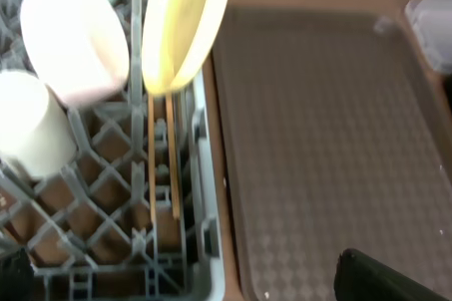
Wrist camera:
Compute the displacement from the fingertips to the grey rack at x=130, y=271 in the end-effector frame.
0.048 meters left; 0.170 meters down; 0.161 meters forward
